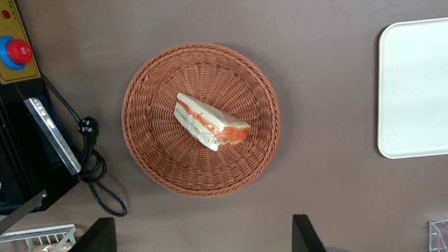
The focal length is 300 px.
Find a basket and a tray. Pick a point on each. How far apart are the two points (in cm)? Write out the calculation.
Basket: pixel (147, 139), depth: about 59.5 cm
Tray: pixel (437, 84), depth: about 58.0 cm
Difference in the image plane: about 57.2 cm
Depth difference = 59.5 - 58.0 = 1.5 cm
Total distance = sqrt(difference in the image plane^2 + depth difference^2) = sqrt(57.2^2 + 1.5^2) = 57.2 cm
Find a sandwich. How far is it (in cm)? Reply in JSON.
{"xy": [211, 124], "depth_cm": 49.7}
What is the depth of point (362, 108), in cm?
59.9
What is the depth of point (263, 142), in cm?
58.4
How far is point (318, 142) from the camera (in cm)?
62.0
